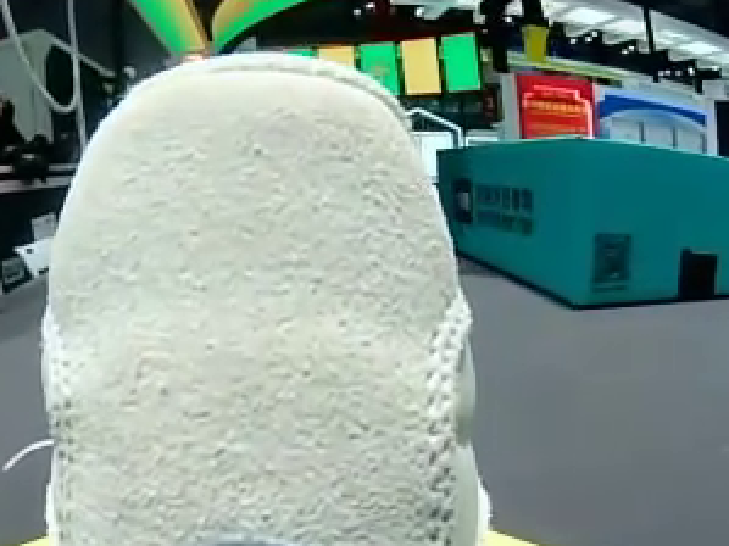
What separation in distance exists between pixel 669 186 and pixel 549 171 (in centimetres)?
11.5

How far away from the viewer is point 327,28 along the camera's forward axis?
23.703 feet

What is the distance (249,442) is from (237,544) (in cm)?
1.3

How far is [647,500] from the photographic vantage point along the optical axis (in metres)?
0.157

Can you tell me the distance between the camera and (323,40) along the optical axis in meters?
7.303

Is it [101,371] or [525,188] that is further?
[525,188]

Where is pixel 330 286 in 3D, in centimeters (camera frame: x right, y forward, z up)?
(-0.5, 6.8, -0.2)

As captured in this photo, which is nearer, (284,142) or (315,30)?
(284,142)

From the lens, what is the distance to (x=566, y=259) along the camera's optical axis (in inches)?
16.49

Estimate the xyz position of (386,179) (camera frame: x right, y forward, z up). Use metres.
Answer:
(0.003, 0.075, 0.014)

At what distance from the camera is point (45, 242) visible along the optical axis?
1983mm

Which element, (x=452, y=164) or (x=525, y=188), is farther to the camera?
(x=452, y=164)

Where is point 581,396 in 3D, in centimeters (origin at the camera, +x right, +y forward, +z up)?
(11.6, 24.9, -6.0)

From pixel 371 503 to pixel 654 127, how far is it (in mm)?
8061

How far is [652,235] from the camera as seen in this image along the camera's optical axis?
410 millimetres

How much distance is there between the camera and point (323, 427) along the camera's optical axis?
6.3 cm

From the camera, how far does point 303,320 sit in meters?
0.066

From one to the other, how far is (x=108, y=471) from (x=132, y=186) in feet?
0.132

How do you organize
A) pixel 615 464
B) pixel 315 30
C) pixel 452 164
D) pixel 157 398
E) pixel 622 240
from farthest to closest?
pixel 315 30 > pixel 452 164 > pixel 622 240 > pixel 615 464 > pixel 157 398

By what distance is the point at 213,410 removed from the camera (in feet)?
0.202

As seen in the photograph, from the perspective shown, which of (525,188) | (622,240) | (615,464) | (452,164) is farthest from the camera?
(452,164)

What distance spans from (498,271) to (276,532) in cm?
52.8
